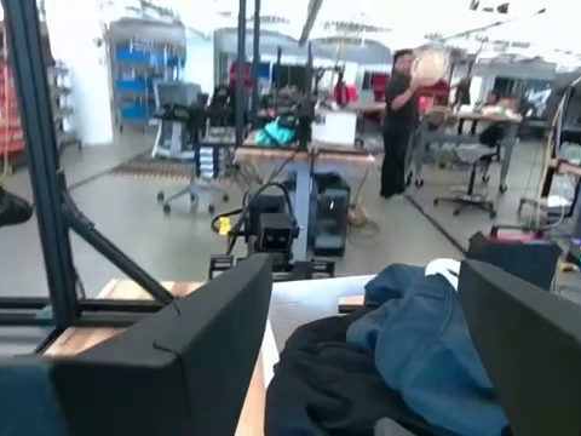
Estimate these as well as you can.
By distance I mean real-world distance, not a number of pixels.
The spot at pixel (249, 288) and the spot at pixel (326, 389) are 0.21 meters apart.
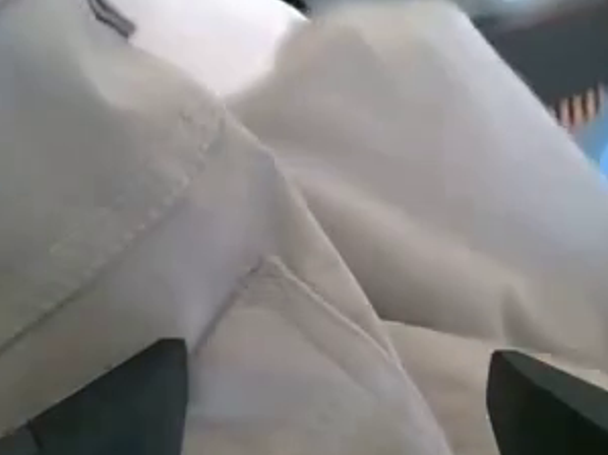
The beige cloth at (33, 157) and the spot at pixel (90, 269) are 0.02 meters apart.
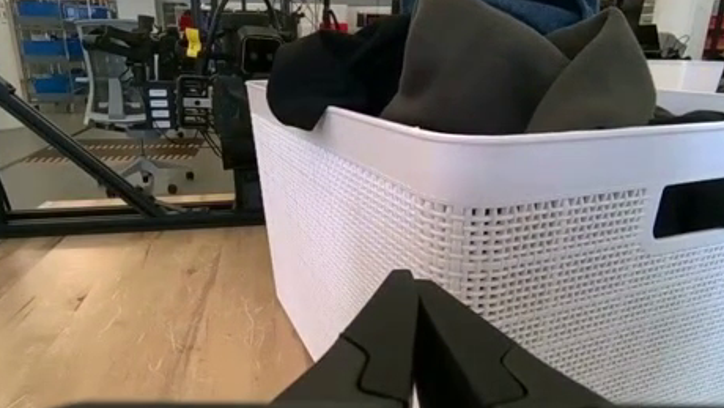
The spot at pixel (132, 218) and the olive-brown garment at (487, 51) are 0.66 meters apart.
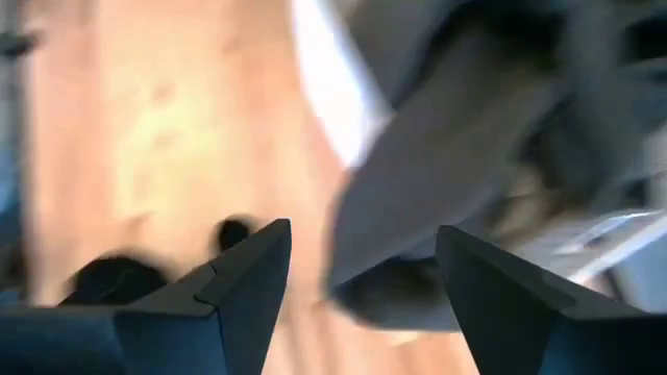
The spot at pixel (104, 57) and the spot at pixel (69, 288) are 0.33 meters apart.
